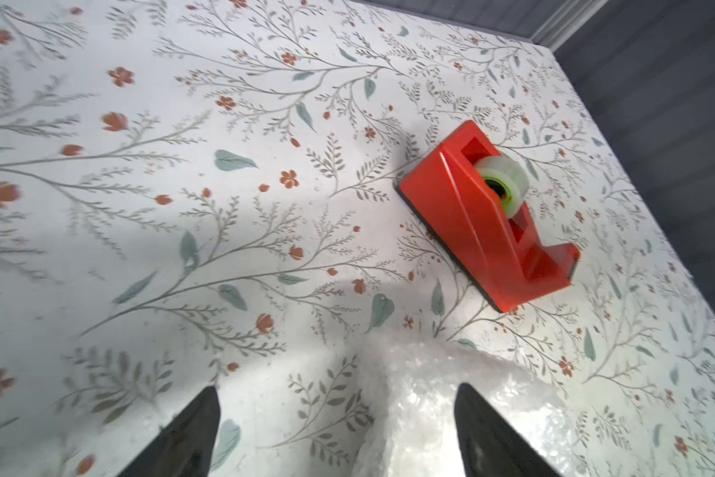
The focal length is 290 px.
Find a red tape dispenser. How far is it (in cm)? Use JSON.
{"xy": [473, 227], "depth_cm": 24.6}
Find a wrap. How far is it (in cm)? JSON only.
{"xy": [427, 424], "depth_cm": 14.7}
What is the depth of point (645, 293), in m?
0.385
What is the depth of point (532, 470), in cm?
6.2
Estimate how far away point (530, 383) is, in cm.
16.4
